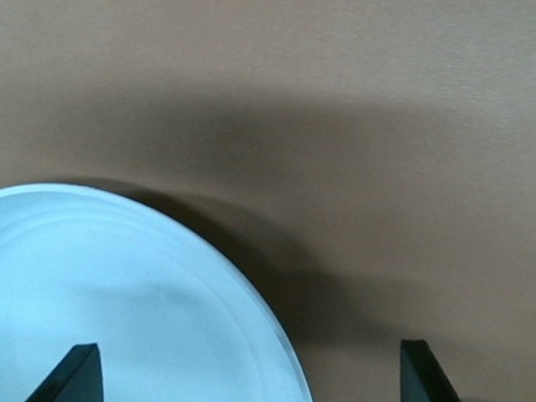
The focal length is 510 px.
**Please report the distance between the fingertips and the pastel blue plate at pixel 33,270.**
11.8 cm

